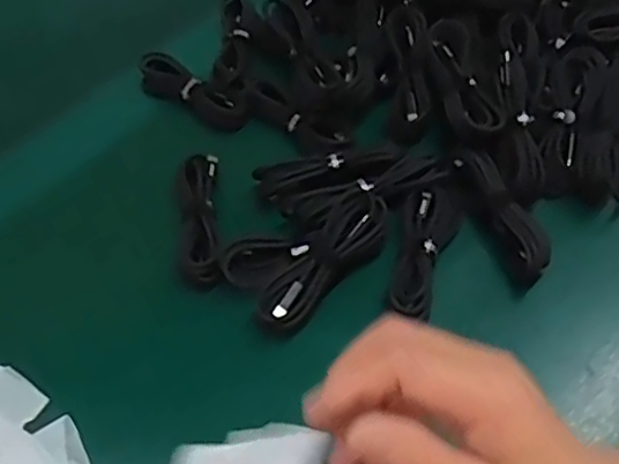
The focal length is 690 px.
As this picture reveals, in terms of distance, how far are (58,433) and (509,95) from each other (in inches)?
14.71

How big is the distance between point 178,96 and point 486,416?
16.06 inches

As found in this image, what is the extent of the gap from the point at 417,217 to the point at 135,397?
0.732 ft

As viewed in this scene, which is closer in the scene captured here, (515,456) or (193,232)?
(515,456)

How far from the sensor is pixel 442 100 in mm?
509

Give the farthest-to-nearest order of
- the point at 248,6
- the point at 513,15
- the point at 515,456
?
the point at 248,6, the point at 513,15, the point at 515,456

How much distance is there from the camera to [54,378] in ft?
1.47

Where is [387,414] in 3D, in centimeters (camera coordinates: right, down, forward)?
(3.1, 7.2, 26.8)

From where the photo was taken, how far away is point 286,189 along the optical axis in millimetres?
501

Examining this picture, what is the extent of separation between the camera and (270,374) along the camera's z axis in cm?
45.0

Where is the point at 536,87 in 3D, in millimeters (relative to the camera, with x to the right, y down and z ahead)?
(171, -109, 514)

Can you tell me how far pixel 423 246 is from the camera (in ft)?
1.49

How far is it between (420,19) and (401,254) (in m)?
0.21

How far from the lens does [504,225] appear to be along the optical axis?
453 mm

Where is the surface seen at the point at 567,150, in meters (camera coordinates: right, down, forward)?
(0.183, -0.058, 0.484)

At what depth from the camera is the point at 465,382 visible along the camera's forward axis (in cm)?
26.4

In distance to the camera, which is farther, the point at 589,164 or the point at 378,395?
the point at 589,164

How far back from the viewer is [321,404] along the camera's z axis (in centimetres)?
27.8

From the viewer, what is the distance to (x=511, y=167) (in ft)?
1.57

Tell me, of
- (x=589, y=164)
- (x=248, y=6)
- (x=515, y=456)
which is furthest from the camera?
(x=248, y=6)

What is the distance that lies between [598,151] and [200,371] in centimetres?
31.4

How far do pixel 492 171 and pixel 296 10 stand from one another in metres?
0.23

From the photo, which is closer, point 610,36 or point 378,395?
point 378,395
